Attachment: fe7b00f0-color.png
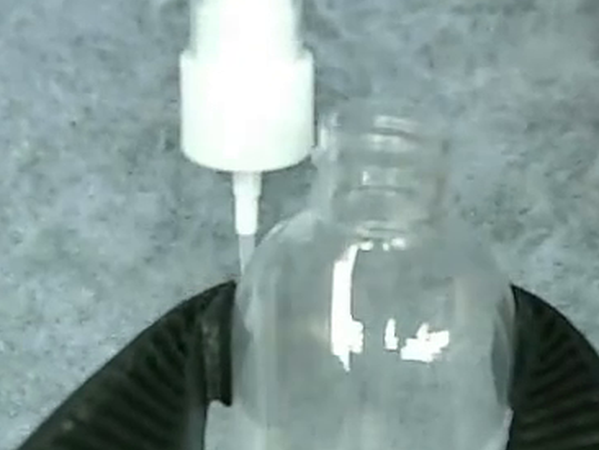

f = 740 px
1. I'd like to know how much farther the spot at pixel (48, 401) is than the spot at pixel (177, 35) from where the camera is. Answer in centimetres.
5.0
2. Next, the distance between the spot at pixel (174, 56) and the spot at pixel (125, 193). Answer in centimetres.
3.1
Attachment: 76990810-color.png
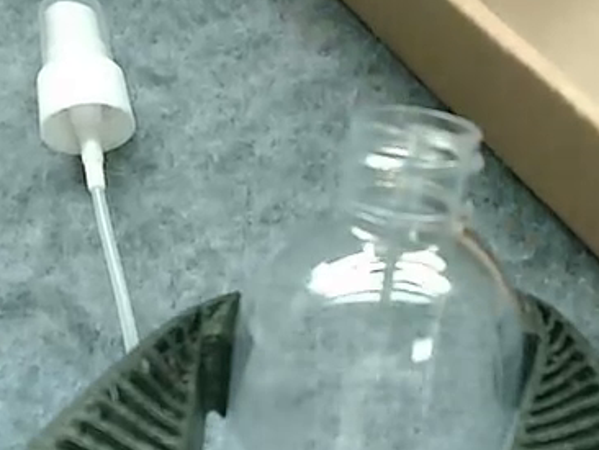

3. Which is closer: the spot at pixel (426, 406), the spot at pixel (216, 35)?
spot at pixel (426, 406)
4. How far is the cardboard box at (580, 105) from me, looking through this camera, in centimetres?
14.7
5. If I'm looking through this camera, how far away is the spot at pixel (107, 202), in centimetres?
19.4
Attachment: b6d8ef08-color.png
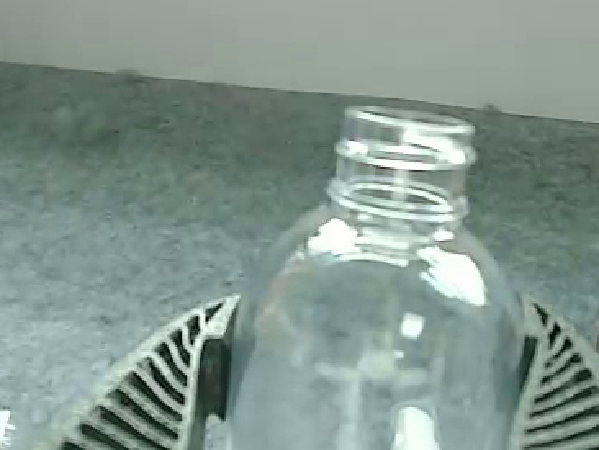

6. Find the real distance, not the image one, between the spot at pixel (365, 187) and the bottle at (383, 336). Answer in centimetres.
2.7
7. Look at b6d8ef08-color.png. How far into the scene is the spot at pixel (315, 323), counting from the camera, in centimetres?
12.9
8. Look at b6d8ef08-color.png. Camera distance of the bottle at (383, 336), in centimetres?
12.5
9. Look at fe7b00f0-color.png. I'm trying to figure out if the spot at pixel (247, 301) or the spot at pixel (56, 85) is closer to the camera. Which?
spot at pixel (247, 301)
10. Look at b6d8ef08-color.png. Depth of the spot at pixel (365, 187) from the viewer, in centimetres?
13.3
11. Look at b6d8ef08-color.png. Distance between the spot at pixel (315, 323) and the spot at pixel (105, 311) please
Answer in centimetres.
21.1
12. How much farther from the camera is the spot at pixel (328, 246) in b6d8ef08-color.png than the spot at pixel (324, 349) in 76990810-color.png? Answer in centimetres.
2.4
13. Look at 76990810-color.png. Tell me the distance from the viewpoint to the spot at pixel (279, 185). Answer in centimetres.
19.3
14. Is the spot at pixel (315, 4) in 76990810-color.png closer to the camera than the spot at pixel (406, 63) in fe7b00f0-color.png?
no
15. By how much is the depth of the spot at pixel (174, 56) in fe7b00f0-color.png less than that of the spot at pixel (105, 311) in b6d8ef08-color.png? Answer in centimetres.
18.8
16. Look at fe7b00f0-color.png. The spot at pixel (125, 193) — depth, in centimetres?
14.9
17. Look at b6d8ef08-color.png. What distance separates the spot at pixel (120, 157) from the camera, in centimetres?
42.6
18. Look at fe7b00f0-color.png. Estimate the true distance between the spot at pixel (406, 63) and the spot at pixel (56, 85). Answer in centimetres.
6.5
